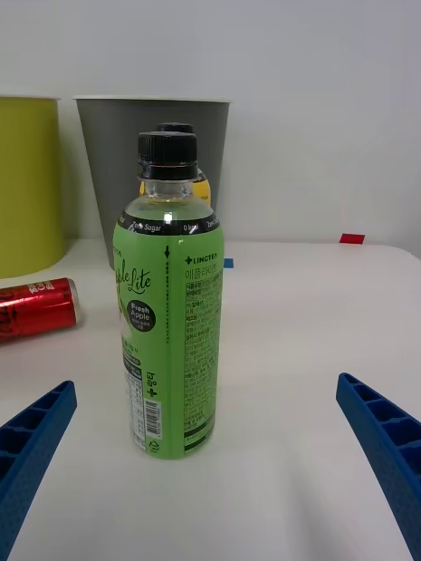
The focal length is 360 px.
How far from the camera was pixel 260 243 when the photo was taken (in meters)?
0.65

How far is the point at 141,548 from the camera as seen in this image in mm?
194

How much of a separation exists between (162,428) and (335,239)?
21.19 inches

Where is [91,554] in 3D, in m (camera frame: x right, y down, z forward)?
(-0.065, 0.150, 0.191)

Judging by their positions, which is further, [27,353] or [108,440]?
[27,353]

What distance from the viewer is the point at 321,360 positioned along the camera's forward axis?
351 mm

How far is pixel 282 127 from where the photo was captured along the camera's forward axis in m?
0.56

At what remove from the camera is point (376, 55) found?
0.52m

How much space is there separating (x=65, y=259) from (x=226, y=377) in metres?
0.35

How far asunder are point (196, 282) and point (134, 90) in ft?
1.48

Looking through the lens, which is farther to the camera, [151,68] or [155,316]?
[151,68]

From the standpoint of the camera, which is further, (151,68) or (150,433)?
(151,68)

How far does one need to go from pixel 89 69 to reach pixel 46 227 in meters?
0.23

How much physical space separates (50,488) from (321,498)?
17.4 centimetres

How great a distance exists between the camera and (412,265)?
0.58m

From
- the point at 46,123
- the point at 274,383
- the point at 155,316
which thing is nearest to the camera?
the point at 155,316

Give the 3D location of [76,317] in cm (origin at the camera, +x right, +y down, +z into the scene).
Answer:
(-14.1, 3.9, 37.2)

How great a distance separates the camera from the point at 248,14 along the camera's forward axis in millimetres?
485

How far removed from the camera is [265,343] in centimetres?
37.3

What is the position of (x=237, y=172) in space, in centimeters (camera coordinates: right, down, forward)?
(4.5, -17.9, 59.3)

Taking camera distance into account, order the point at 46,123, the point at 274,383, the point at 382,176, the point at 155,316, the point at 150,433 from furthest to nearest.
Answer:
the point at 382,176, the point at 46,123, the point at 274,383, the point at 150,433, the point at 155,316

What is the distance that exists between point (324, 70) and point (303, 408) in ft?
1.59

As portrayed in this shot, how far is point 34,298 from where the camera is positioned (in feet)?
1.14
